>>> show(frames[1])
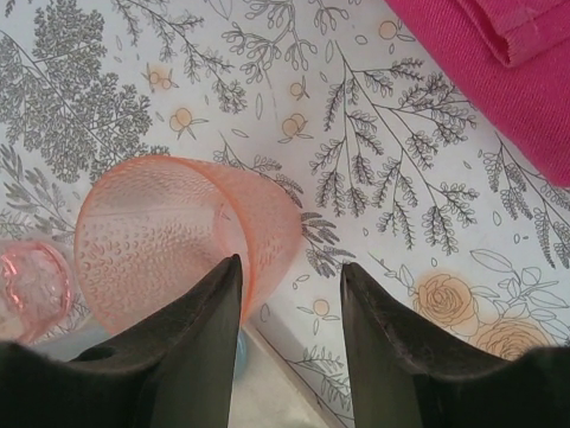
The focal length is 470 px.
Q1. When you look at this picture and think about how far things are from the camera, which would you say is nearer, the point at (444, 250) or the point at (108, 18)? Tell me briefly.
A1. Should be the point at (444, 250).

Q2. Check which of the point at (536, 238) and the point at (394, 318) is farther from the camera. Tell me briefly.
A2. the point at (536, 238)

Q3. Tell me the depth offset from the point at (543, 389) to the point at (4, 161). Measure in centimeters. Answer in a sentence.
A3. It's 28.8cm deeper.

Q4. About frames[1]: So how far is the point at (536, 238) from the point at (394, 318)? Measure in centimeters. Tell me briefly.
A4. Looks like 15.6cm.

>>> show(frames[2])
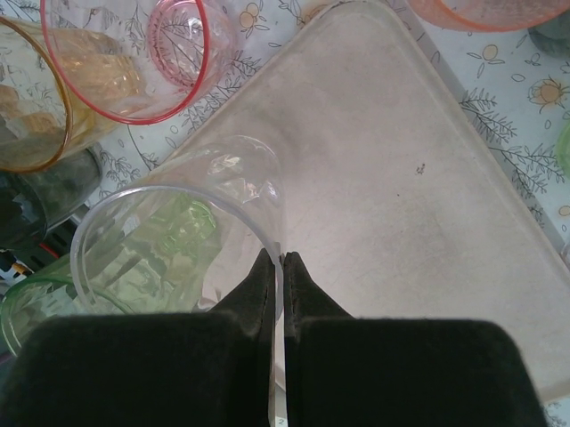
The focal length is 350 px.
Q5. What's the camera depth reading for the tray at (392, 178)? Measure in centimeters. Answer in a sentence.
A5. The depth is 26.4cm.

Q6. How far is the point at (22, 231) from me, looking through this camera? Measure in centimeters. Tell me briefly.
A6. Maybe 23.1cm.

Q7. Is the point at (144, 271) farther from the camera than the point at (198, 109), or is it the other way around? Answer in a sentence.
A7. The point at (198, 109) is further away.

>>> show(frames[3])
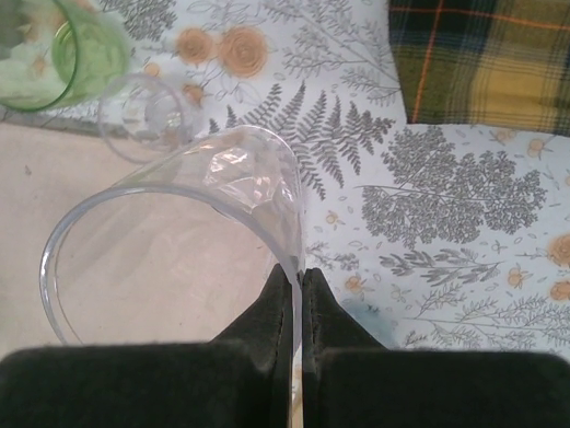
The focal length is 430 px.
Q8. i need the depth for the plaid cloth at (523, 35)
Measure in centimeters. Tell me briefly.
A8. Roughly 28.9cm.

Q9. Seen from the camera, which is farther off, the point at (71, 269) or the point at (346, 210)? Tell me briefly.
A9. Looks like the point at (346, 210).

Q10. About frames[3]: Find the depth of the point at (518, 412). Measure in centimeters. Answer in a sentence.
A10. It's roughly 3.1cm from the lens.

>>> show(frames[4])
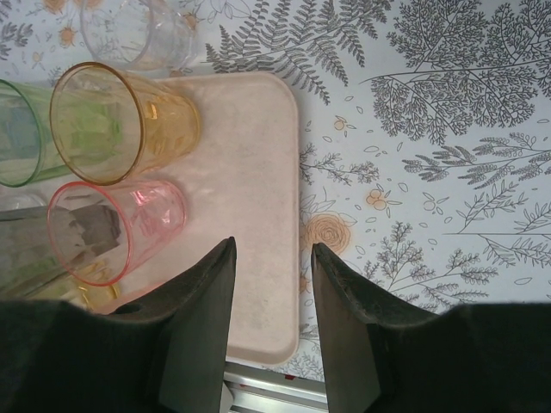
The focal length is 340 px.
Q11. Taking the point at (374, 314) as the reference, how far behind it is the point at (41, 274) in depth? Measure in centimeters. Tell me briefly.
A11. 20.5cm farther.

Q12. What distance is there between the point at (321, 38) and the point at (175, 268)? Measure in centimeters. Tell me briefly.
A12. 25.6cm or so.

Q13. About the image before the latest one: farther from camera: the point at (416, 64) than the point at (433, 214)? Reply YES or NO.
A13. NO

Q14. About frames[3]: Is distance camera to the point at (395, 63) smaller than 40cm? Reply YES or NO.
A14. YES

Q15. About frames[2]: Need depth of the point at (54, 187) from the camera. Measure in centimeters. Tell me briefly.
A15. Roughly 23.4cm.

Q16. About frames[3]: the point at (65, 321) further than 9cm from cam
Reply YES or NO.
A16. YES

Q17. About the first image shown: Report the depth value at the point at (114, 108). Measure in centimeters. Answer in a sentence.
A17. The camera is 28.8cm from the point at (114, 108).

